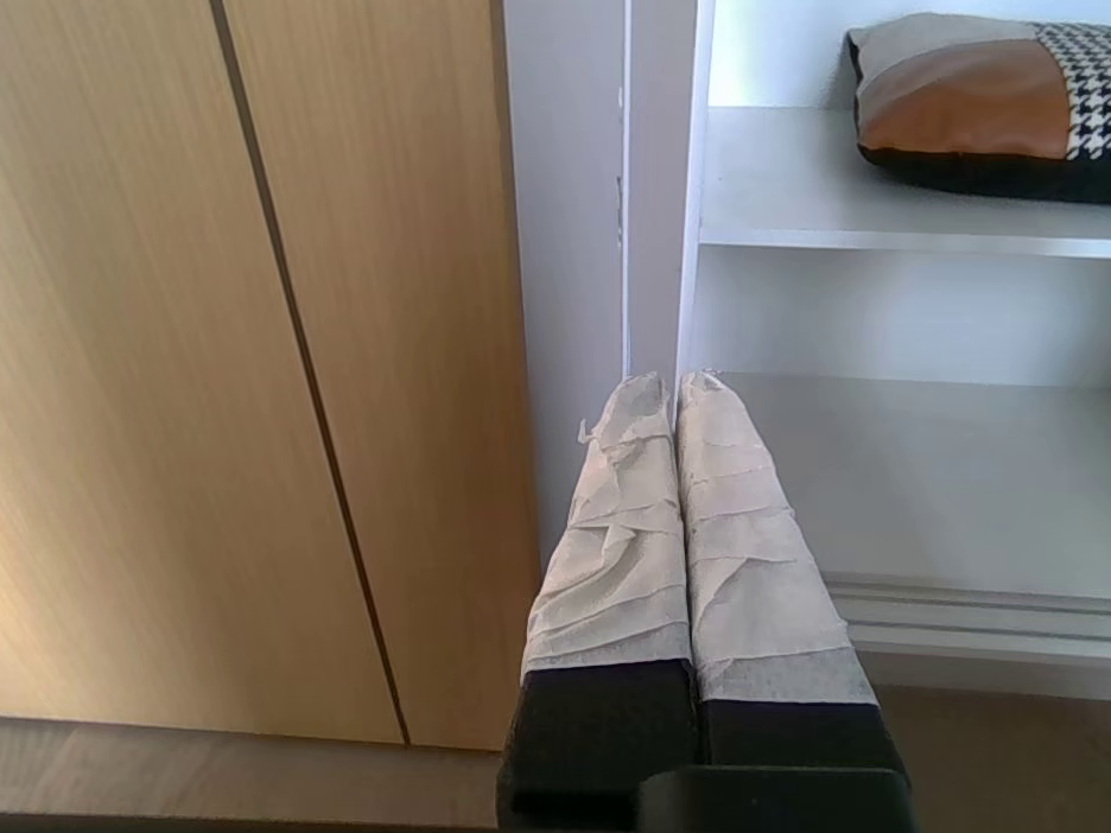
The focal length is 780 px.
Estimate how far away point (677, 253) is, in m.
0.683
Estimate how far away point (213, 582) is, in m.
0.754
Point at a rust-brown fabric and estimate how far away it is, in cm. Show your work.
Position in the image: (972, 99)
Endpoints: (863, 90), (1068, 101)
Size in the image = sqrt((1068 - 863)**2 + (101 - 90)**2) = 205 px
Actual size ~ 20.4 cm
Distance from the camera = focal length * actual size / size in the image = 780 * 20.4 / 205 = 77.6 cm
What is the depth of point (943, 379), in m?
1.364
